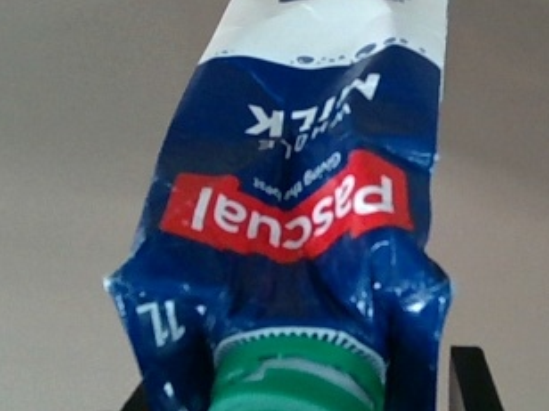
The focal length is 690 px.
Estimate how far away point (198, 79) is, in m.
0.17
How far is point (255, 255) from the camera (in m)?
0.13
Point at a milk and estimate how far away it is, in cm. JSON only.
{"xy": [309, 164], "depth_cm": 14.4}
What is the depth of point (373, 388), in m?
0.12
